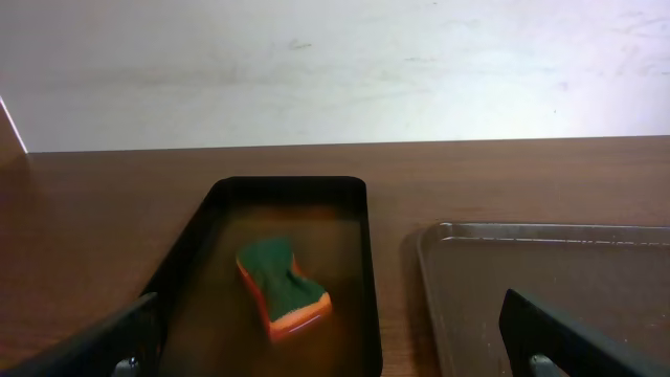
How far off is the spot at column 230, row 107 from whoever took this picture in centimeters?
It's about 58.9 cm away.
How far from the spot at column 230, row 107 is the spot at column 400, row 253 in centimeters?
~39.9 cm
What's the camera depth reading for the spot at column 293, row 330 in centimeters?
Maybe 26.9 cm.
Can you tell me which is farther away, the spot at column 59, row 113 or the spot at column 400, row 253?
The spot at column 59, row 113, by depth.
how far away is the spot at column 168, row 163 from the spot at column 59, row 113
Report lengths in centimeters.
Roughly 22.0 cm.
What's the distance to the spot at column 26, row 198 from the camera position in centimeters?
Roughly 48.2 cm.
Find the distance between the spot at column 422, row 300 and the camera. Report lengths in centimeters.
The depth is 30.9 cm.
